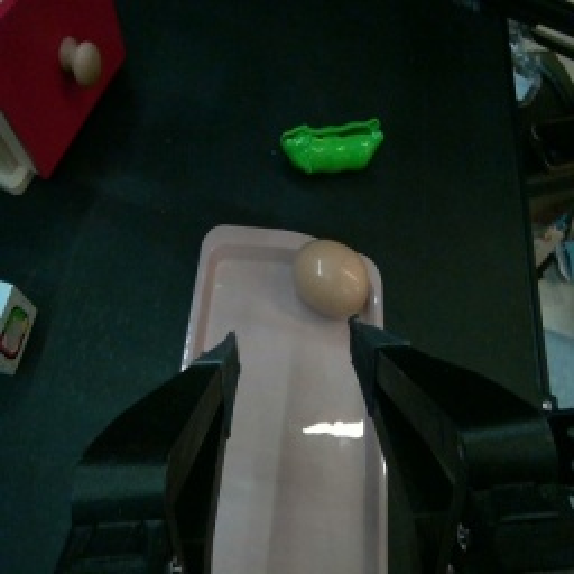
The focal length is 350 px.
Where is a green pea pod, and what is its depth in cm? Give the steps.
Position in the image: (350, 146)
Endpoints: (286, 152), (380, 143)
Apparent size = sqrt((380 - 286)^2 + (152 - 143)^2) = 94 px
Physical size ≈ 8.7 cm
Depth = focal length * physical size / apparent size = 350 * 8.7 / 94 = 32.4 cm
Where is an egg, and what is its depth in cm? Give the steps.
Position in the image: (330, 276)
Endpoints: (294, 279), (366, 279)
Apparent size = 366 - 294 = 72 px
Physical size ≈ 5.4 cm
Depth = focal length * physical size / apparent size = 350 * 5.4 / 72 = 26.3 cm
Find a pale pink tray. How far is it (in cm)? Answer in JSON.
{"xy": [303, 485], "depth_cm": 24.5}
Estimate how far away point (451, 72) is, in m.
0.41
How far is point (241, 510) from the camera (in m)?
0.23
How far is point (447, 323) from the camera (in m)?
0.31
